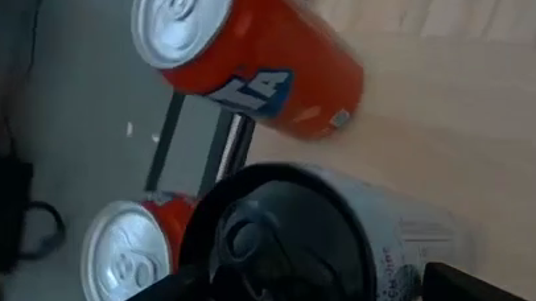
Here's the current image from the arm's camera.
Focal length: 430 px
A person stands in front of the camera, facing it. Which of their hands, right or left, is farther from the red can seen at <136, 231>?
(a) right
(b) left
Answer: b
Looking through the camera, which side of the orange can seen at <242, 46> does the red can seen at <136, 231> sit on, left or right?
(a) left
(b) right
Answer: a
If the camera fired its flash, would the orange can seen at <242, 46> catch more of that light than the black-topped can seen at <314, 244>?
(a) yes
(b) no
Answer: b
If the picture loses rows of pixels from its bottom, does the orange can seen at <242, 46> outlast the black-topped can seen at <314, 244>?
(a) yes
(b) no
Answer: a
